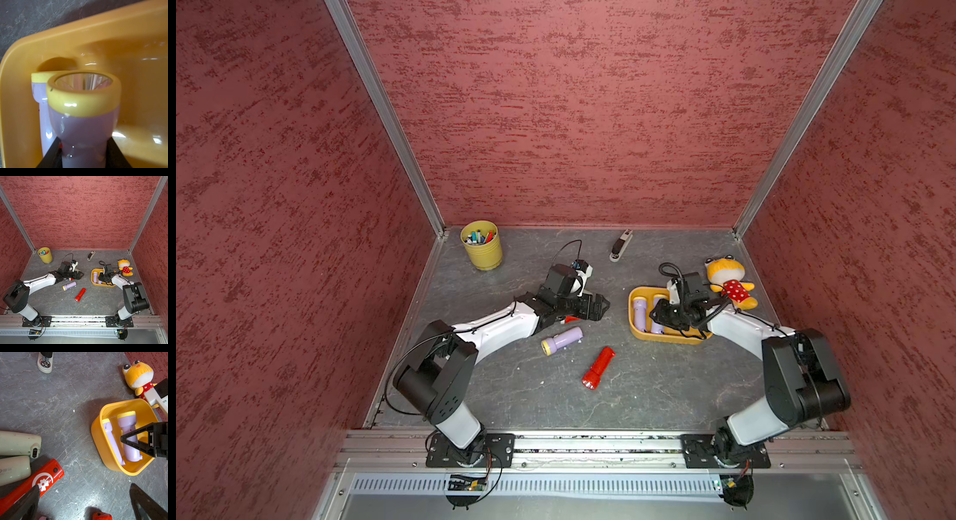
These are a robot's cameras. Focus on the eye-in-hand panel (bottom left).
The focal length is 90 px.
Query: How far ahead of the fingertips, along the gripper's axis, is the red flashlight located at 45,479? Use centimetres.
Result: Still 4.5 cm.
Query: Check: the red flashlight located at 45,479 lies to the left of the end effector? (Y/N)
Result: Y
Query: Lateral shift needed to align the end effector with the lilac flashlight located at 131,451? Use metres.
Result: 0.120 m to the right or so.
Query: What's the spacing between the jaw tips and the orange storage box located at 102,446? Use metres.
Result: Around 0.134 m, I'd say.
